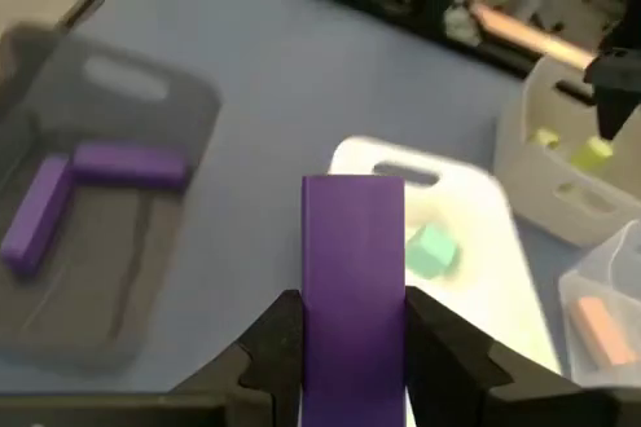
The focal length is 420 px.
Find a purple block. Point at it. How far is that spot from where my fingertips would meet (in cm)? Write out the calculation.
Where the fingertips would meet: at (345, 306), depth ≈ 10.9 cm
Purple block: at (26, 240), depth ≈ 24.2 cm
Ahead = object depth - fingertip depth = 24.2 - 10.9 = 13.3 cm
Right of the fingertips ≈ -17.3 cm
Down from the fingertips ≈ -1.6 cm
Total distance = √(ahead² + right² + down²) = √(13.3² + (-17.3)² + (-1.6)²) = 21.9 cm
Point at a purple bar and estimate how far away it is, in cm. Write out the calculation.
Location: (122, 163)
Edges: (129, 184), (133, 145)
Size in pixels = √((133 - 129)² + (184 - 145)²) = 39 px
Actual size ≈ 2.9 cm
Depth = focal length · actual size / size in pixels = 420 · 2.9 / 39 = 31.2 cm
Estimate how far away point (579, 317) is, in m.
0.36
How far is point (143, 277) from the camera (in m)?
0.28
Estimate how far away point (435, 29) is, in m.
0.56
